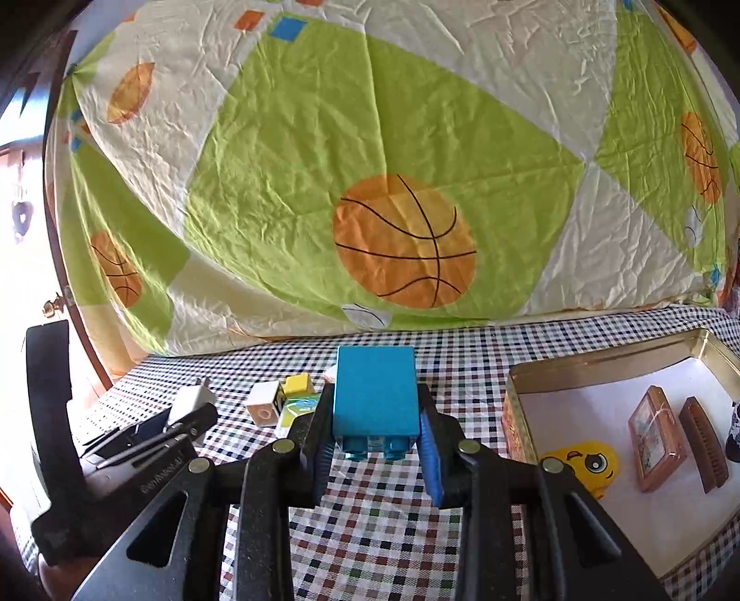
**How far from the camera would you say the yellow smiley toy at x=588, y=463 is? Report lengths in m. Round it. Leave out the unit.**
0.12

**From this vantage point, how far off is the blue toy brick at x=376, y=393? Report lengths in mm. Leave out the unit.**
103

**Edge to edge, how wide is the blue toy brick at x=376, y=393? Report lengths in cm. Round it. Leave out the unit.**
3

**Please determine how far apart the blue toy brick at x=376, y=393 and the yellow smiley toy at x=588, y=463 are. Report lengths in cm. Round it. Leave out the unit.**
15

